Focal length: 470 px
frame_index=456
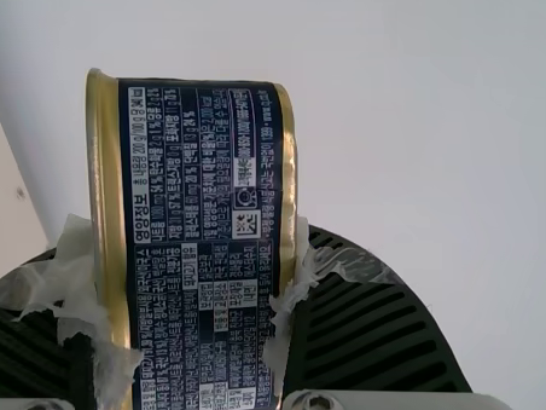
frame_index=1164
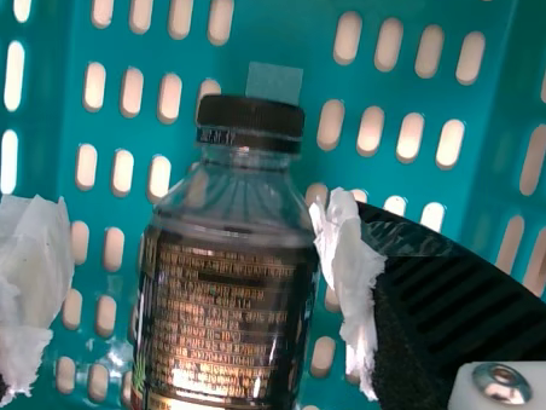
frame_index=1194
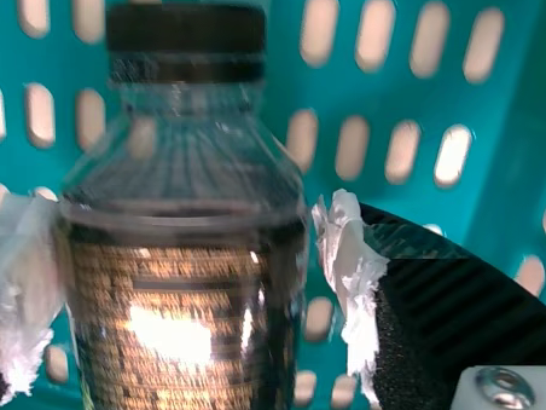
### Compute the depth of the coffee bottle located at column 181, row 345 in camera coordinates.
4.0 inches

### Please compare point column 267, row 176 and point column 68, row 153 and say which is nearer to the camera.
point column 267, row 176

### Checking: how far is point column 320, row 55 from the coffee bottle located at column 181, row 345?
4.0 inches

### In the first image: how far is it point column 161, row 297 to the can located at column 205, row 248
0.6 inches

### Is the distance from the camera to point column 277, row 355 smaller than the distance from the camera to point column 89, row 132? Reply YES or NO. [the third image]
YES

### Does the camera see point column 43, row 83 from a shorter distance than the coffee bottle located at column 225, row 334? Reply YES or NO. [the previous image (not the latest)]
NO

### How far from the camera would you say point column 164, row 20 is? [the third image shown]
3.8 inches

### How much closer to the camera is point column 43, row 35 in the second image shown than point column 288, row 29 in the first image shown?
12.9 inches

